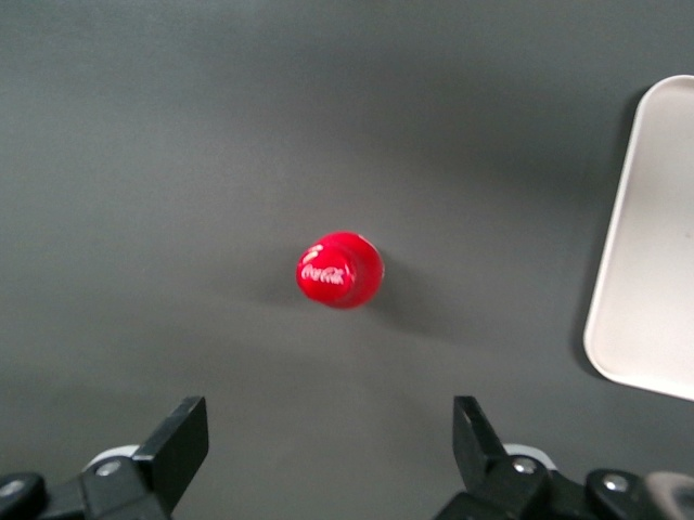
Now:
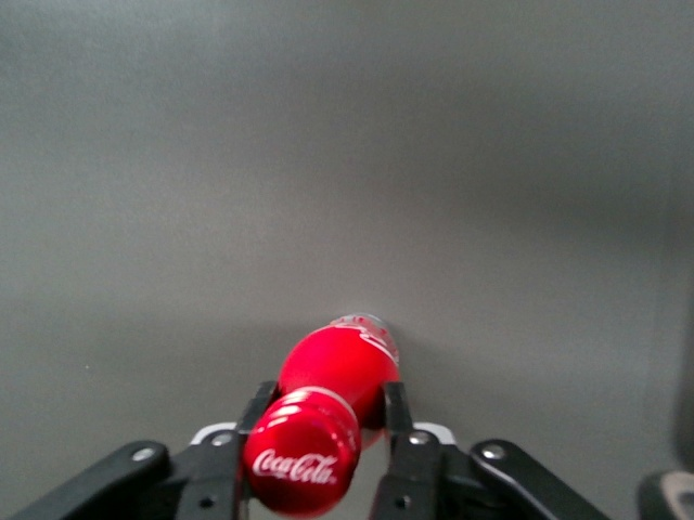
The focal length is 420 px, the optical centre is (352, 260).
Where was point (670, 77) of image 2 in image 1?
[595, 74]
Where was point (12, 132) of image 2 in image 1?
[88, 86]
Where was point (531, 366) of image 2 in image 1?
[476, 284]
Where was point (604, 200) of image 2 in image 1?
[539, 165]
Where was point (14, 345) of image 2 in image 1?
[88, 251]
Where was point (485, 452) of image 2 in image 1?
on the gripper
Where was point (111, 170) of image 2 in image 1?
[165, 120]
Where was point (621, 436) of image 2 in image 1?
[536, 336]
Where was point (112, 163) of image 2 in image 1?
[166, 114]
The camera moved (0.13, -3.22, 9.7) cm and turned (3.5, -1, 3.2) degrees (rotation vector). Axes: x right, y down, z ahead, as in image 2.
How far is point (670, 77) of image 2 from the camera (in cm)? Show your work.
Match in image 1: (595, 74)
Lens distortion: small
Corrected for the turn = (595, 74) rotated by (-3.5, 1, -3.2) degrees = (589, 89)
Disparity in x = 589 − 670 = -81 px
Pixels from centre = 589 − 352 = 237 px
Depth = (focal length × move right − pixels from centre × move ahead) / disparity = (420 × 0.13 − 237 × 9.7) / (-81) = (54.6 − 2298.9) / (-81) = -2244.3 / (-81) = 27.7 cm
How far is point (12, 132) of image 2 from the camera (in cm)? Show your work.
Match in image 1: (88, 86)
Lens distortion: small
Corrected for the turn = (88, 86) rotated by (-3.5, 1, -3.2) degrees = (95, 131)
Disparity in x = 95 − 12 = 83 px
Pixels from centre = 95 − 352 = -257 px
Depth = (focal length × move right − pixels from centre × move ahead) / disparity = (420 × 0.13 − (-257) × 9.7) / 83 = (54.6 − (-2492.9)) / 83 = 2547.5 / 83 = 30.7 cm
